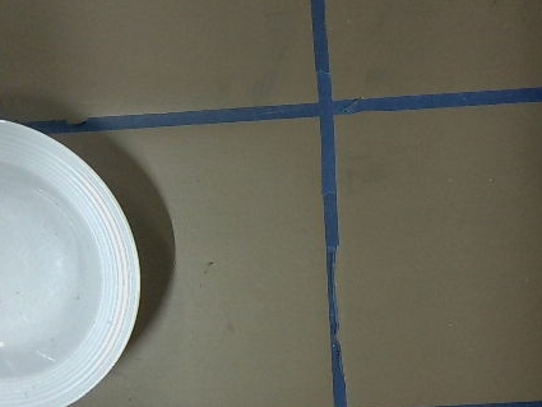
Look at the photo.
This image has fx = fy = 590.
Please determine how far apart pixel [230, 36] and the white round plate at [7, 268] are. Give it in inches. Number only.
9.6
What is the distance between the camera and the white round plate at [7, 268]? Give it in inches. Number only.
18.3
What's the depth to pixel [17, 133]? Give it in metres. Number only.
0.420
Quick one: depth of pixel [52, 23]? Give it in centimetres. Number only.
44.4
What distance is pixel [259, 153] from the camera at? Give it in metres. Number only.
0.442
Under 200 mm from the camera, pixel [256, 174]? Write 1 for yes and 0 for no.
0
